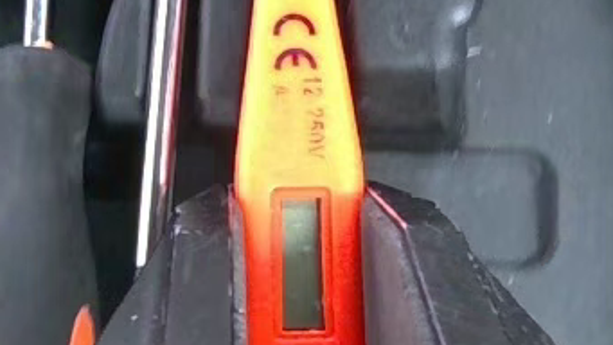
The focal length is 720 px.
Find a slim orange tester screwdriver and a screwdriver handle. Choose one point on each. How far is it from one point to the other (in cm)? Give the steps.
Slim orange tester screwdriver: at (297, 96), depth ≈ 9.2 cm
Screwdriver handle: at (15, 277), depth ≈ 10.4 cm
Offset in the image plane ≈ 4.7 cm
Depth offset = 10.4 − 9.2 = 1.2 cm
Total distance = √(offset in the image plane² + depth offset²) = √(4.7² + 1.2²) = 4.9 cm
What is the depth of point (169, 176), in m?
0.108
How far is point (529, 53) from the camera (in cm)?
11.5
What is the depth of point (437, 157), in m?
0.114
